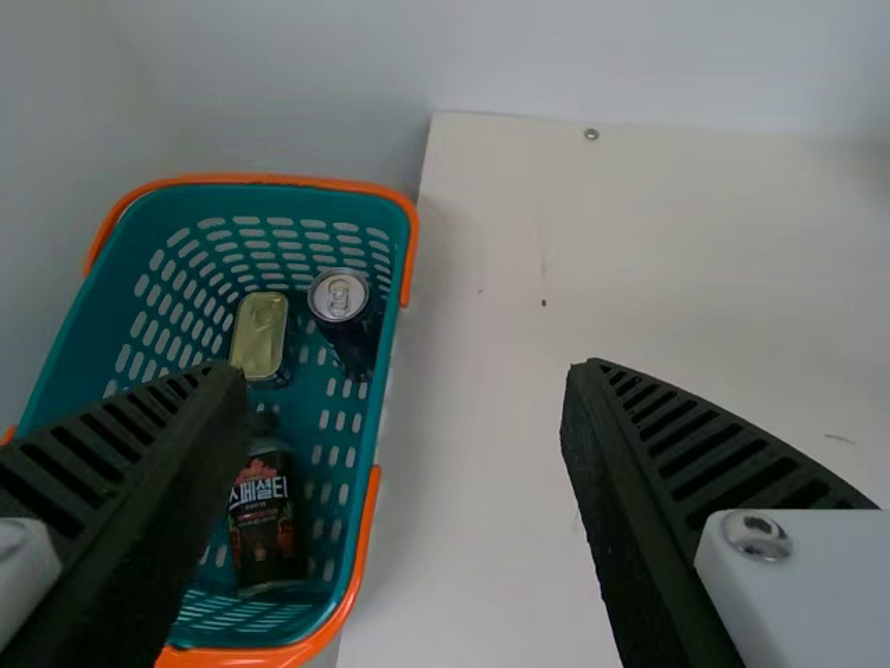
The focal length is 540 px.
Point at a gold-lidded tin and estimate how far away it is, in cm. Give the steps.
Position in the image: (260, 351)
Edges: (261, 292), (261, 387)
Span in pixels = 387 - 292 = 95 px
True span ≈ 10.5 cm
Distance from the camera = focal length × true span / span in pixels = 540 × 10.5 / 95 = 59.7 cm
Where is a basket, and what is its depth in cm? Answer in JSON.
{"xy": [192, 242], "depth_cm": 54.0}
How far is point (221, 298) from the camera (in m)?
0.601
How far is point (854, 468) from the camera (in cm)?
41.3
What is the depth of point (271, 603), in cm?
48.0
